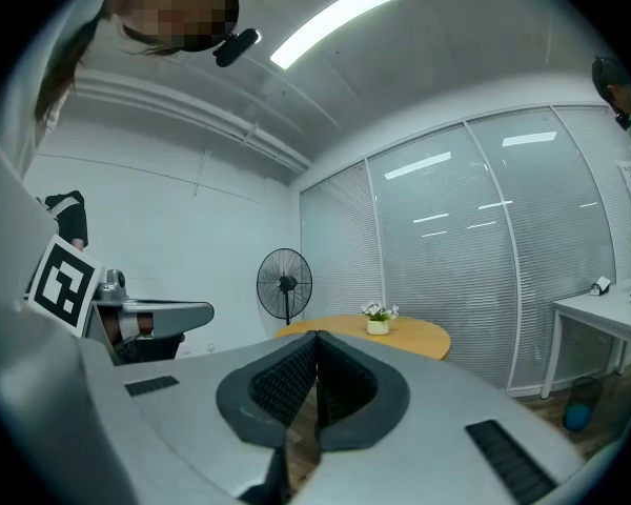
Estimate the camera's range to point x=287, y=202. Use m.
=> Roughly 2.384 m.
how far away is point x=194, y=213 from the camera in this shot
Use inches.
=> Roughly 57.4 in.
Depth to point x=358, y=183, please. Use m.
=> Roughly 1.660 m.
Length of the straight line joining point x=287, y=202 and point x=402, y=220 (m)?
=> Roughly 1.694 m.
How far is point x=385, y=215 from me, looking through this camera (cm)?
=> Roughly 142.3 cm.
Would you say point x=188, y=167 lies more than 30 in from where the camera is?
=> Yes.
